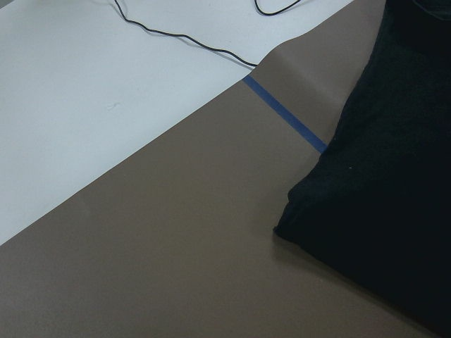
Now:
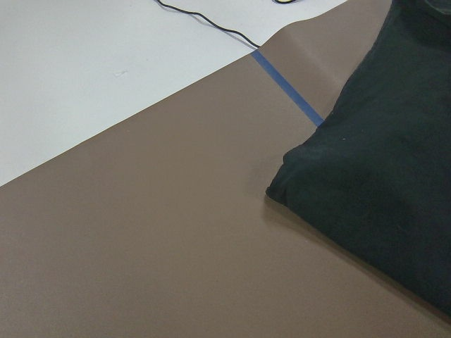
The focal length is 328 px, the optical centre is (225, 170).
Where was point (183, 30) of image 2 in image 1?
[172, 54]
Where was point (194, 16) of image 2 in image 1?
[181, 38]
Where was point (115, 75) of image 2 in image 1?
[108, 109]
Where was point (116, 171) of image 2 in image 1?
[116, 221]
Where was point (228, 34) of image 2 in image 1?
[218, 54]
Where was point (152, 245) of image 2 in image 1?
[161, 300]
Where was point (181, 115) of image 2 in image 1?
[177, 153]
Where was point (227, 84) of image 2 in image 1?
[221, 116]
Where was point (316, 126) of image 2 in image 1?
[320, 153]
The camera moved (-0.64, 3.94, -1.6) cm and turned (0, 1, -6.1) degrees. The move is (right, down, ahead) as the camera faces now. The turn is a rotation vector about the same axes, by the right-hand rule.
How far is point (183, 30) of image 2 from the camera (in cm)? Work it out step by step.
In image 1: (172, 54)
Lens distortion: small
Without the rotation = (172, 54) rotated by (0, -1, 6.1) degrees = (179, 48)
Disparity in y = 48 - 30 = 18 px
Pixels from centre = 48 - 170 = -122 px
Depth = (focal length · move down - pixels from centre · move ahead) / disparity = (328 · 3.94 - (-122) · (-1.6)) / 18 = (1292.32 - 195.2) / 18 = 1097.12 / 18 = 61.0 cm
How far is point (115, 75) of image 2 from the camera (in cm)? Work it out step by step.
In image 1: (108, 109)
Lens distortion: small
Without the rotation = (108, 109) rotated by (0, -1, 6.1) degrees = (109, 96)
Disparity in y = 96 - 75 = 21 px
Pixels from centre = 96 - 170 = -74 px
Depth = (focal length · move down - pixels from centre · move ahead) / disparity = (328 · 3.94 - (-74) · (-1.6)) / 21 = (1292.32 - 118.4) / 21 = 1173.92 / 21 = 55.9 cm
